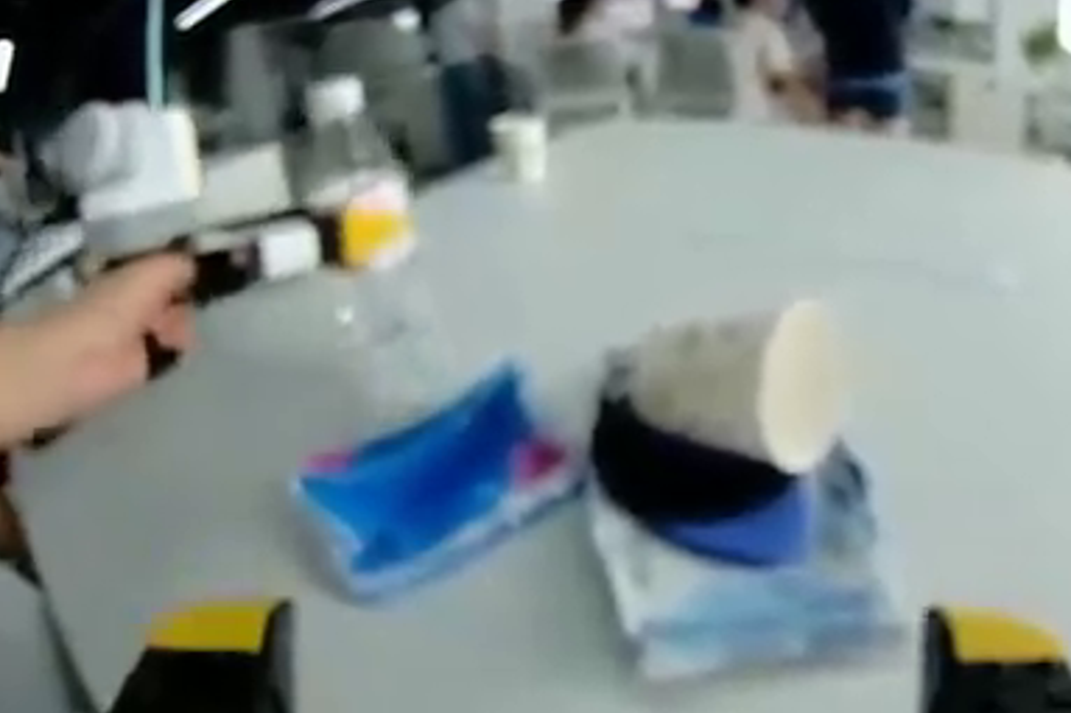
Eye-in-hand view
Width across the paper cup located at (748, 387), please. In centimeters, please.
About 5.5 cm, judging by the image.
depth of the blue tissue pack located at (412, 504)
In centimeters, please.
I'd estimate 27.0 cm.
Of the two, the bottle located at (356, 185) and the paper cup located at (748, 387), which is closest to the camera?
Looks like the paper cup.
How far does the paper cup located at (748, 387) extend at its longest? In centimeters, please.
Somewhere around 8.9 cm.
